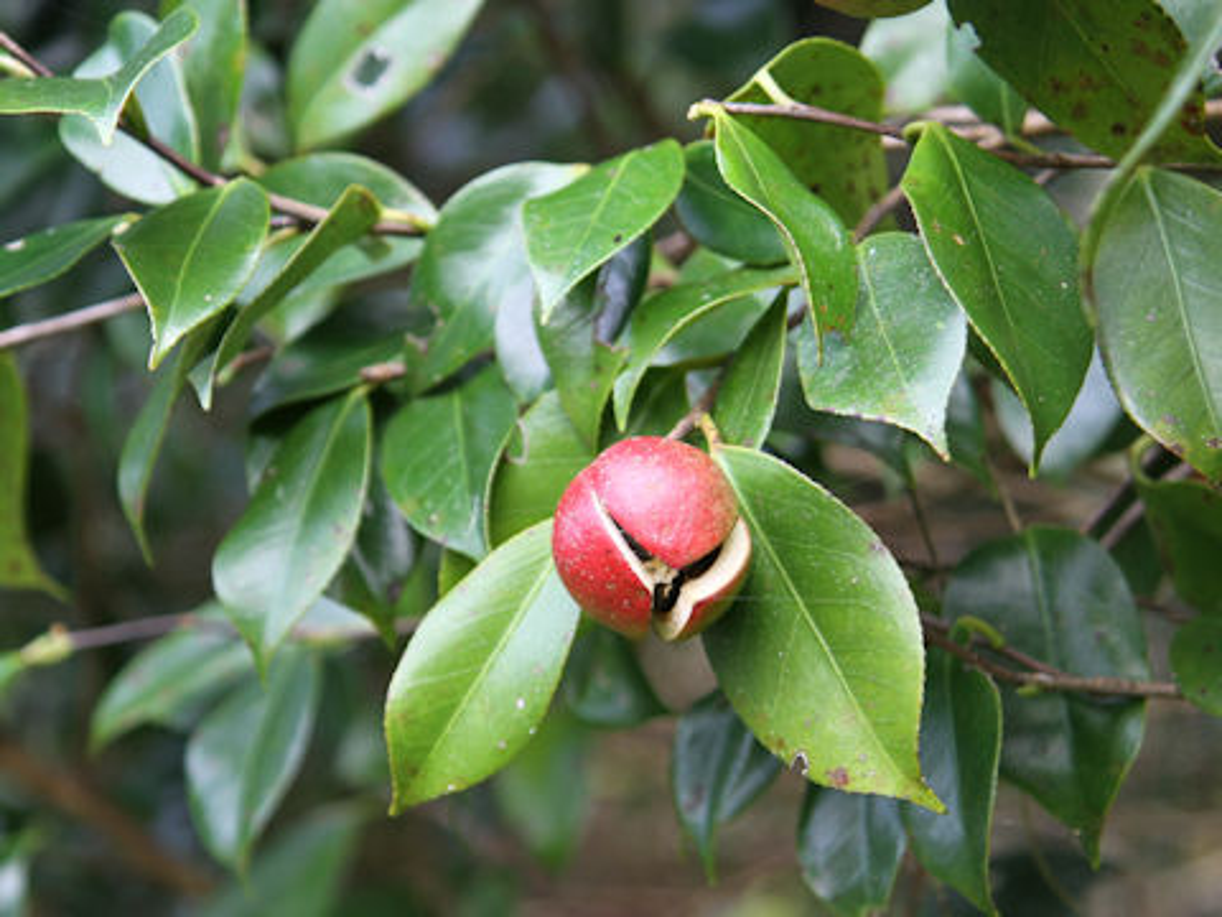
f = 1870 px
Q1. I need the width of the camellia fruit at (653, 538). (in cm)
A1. 3.7 centimeters

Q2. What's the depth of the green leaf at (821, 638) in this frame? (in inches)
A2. 14.1 inches

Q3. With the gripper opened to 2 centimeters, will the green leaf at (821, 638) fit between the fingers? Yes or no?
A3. No

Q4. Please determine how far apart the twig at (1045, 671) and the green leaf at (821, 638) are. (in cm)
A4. 8.6 centimeters

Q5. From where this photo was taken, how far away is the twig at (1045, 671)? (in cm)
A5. 42.0 centimeters

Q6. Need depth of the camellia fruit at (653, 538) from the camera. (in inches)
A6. 13.5 inches

